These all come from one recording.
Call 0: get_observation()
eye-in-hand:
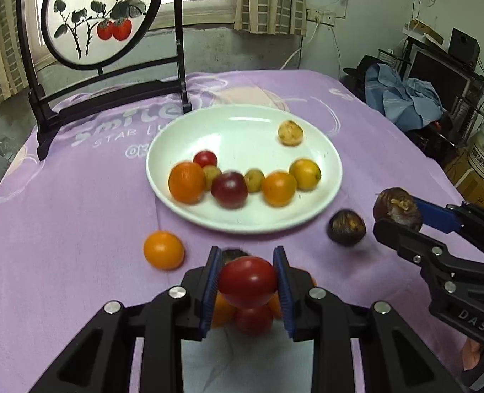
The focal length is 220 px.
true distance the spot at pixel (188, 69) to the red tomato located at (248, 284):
108.0 cm
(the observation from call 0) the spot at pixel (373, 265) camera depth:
20.1 cm
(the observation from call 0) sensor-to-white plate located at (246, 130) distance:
34.4 cm
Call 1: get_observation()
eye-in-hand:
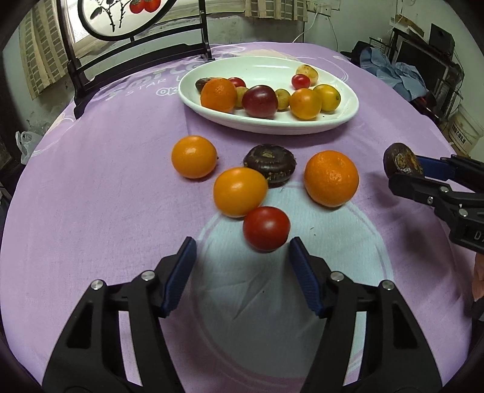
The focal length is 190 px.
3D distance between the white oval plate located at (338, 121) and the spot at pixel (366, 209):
8.9 cm
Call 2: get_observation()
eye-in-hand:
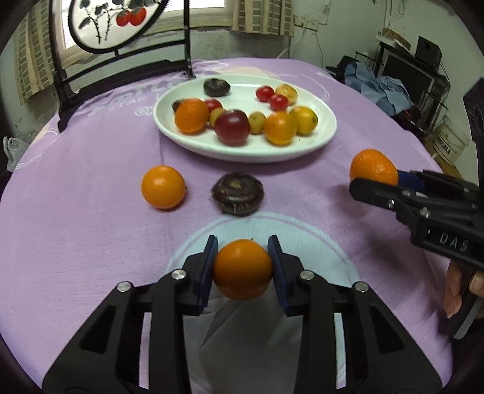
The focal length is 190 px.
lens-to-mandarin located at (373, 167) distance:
11.6 cm
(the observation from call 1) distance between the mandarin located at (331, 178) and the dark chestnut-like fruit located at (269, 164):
4.8 cm
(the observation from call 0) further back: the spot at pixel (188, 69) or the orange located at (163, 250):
the spot at pixel (188, 69)
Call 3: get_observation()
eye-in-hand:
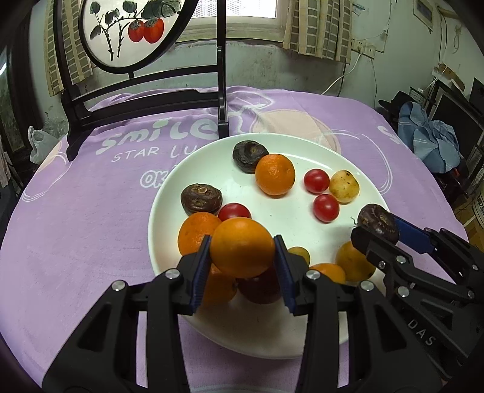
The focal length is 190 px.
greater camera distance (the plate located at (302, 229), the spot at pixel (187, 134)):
the spot at pixel (187, 134)
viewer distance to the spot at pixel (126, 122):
32.5 cm
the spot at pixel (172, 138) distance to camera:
27.6 cm
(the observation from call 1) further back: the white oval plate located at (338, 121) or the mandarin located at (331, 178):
the white oval plate
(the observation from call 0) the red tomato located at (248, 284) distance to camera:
9.5 cm
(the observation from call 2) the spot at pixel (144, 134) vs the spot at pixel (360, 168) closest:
the spot at pixel (360, 168)
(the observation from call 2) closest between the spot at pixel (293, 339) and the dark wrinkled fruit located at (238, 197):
the spot at pixel (293, 339)
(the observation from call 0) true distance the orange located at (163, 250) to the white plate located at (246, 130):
23.8 cm
